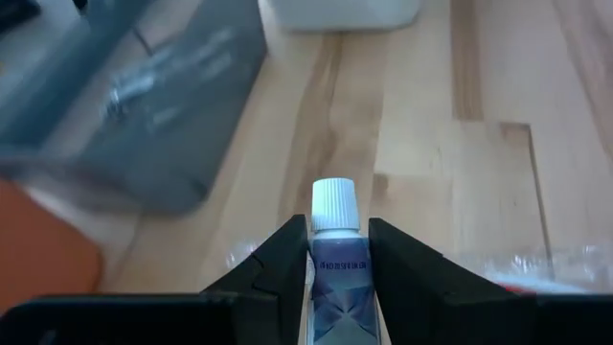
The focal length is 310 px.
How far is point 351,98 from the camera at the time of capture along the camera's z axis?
0.22m

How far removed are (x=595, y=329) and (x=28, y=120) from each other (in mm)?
341

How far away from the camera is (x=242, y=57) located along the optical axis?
0.25 metres

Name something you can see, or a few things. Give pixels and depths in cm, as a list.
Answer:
- tube (339,287): 8.8 cm
- ribbed white plastic cap (334,203): 10.2 cm

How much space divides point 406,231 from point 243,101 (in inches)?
6.03

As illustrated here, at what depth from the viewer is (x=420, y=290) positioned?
0.07 metres

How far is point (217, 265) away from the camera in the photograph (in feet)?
0.57

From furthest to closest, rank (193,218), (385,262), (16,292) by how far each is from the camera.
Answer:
(193,218)
(16,292)
(385,262)

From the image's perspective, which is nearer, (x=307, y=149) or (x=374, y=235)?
(x=374, y=235)

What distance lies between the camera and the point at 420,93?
21.0 cm

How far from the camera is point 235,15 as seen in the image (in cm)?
23.8

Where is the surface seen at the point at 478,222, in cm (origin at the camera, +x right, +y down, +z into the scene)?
(8.7, 2.4, 15.9)

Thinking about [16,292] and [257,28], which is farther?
[257,28]

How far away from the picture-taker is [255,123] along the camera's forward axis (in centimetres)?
22.5

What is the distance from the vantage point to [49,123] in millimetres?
257

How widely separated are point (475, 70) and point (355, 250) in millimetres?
182

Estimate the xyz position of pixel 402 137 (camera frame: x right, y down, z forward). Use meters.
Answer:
(0.059, -0.024, 0.194)

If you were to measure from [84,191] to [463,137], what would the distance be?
0.25 metres
